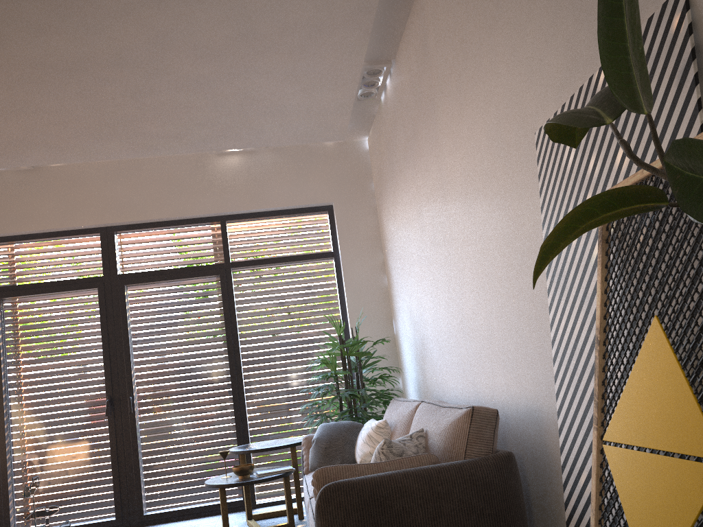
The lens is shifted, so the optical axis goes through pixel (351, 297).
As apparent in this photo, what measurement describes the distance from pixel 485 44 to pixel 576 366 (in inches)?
65.5

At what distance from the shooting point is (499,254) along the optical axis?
10.1 feet

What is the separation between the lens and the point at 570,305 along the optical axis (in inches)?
88.1

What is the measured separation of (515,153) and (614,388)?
4.10 feet

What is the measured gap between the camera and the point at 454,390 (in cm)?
418

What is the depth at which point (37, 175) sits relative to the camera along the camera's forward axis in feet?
19.5

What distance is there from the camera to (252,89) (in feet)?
15.5

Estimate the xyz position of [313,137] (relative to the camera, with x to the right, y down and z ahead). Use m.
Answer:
(-0.36, -1.53, 5.82)

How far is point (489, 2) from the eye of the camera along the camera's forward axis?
2847 millimetres

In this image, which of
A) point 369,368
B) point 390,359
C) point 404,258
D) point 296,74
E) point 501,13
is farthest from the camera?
point 390,359

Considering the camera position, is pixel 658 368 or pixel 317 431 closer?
pixel 658 368

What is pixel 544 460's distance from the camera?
111 inches

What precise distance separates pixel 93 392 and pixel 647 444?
5.43 meters

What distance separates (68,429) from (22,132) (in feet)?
9.04

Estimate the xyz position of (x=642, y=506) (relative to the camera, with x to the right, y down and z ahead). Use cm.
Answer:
(76, 54, 158)

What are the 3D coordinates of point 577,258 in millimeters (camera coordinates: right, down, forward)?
(808, -138, 2179)

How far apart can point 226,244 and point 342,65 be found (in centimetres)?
234

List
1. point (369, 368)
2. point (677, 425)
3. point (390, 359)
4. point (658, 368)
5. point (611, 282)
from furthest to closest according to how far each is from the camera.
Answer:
point (390, 359)
point (369, 368)
point (611, 282)
point (658, 368)
point (677, 425)

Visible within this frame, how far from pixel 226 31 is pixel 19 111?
1.86m

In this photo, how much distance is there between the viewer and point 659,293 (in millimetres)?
1706

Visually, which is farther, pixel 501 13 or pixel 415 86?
pixel 415 86

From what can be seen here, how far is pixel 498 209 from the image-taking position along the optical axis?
3037mm
